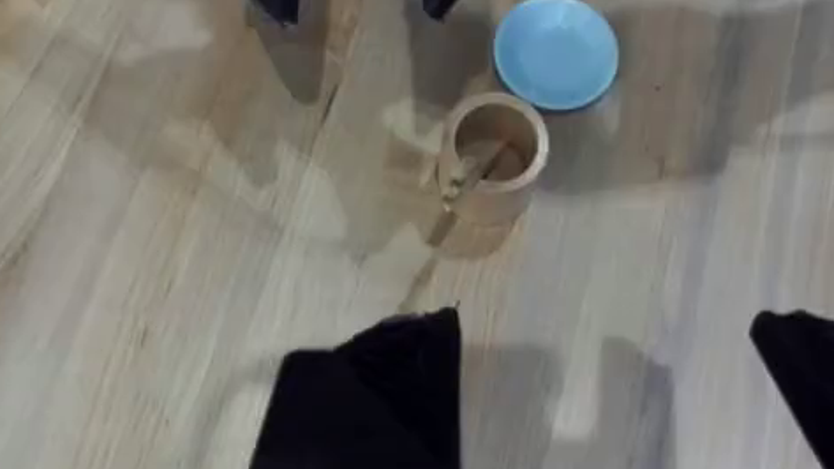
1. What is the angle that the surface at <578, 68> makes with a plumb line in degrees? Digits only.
83
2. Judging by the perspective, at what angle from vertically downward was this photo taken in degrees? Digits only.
16
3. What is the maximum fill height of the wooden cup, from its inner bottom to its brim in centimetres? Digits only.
5.1
